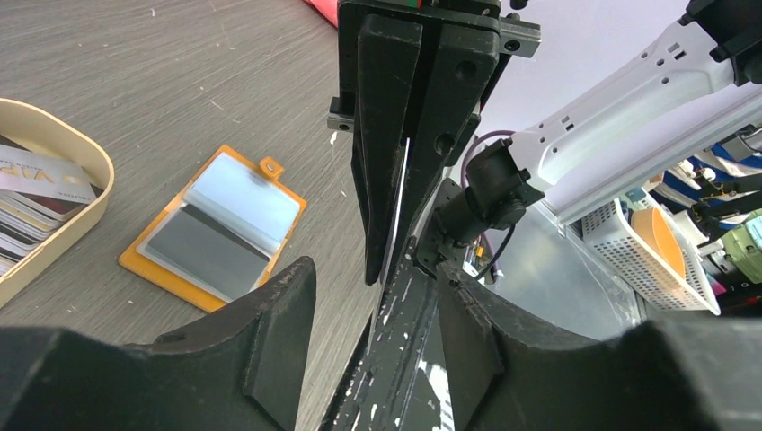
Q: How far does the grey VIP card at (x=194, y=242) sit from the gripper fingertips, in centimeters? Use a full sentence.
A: The Euclidean distance from the gripper fingertips to the grey VIP card at (x=194, y=242) is 22.6 centimeters.
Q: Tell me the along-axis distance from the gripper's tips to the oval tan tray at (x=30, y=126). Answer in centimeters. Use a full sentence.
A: Counting only the direction the gripper points, the oval tan tray at (x=30, y=126) is ahead of the jaw tips by 14.0 centimeters.
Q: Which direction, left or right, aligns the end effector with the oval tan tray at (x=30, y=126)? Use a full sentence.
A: From the hand's current position, the oval tan tray at (x=30, y=126) is to the left.
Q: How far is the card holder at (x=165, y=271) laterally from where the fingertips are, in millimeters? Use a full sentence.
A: The left/right displacement of the card holder at (x=165, y=271) relative to the tool tip is 162 millimeters left.
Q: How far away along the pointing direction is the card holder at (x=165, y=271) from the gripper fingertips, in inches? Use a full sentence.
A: For the fingertips to be even with the card holder at (x=165, y=271), the arm must advance 3.0 inches.
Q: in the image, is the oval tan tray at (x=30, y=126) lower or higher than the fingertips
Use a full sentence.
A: The oval tan tray at (x=30, y=126) is higher in the image.
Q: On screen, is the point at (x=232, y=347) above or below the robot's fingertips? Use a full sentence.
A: The point at (x=232, y=347) appears below the robot's fingertips in the image.
